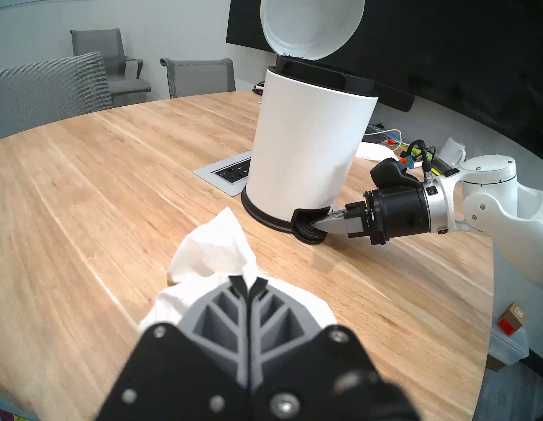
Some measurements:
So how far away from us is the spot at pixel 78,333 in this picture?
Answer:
Around 0.222 meters.
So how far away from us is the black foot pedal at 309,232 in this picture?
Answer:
Around 0.414 meters.
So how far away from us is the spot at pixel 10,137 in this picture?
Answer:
Around 0.496 meters.
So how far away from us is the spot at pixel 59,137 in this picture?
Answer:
Around 0.538 meters.
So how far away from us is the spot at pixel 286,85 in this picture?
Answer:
Around 0.321 meters.
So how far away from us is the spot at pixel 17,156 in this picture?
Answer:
Around 0.440 meters.
